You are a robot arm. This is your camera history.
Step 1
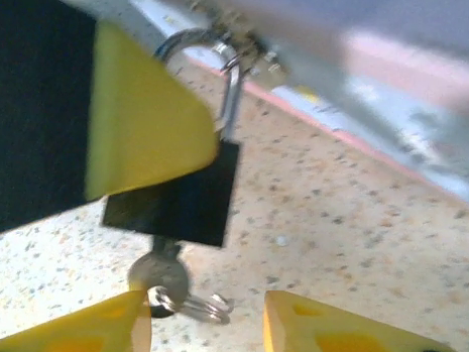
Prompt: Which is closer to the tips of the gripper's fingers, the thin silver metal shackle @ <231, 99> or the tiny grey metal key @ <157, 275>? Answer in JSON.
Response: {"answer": "tiny grey metal key"}

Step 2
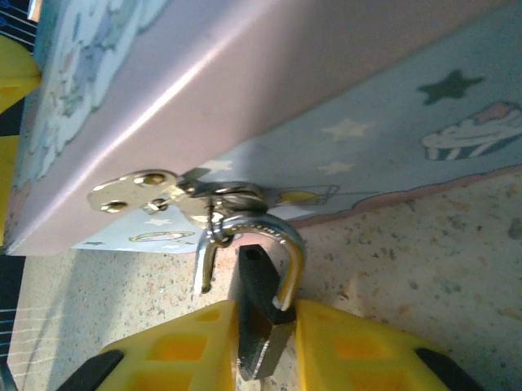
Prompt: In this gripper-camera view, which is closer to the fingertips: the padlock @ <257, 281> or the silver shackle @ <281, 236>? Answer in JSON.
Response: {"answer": "padlock"}

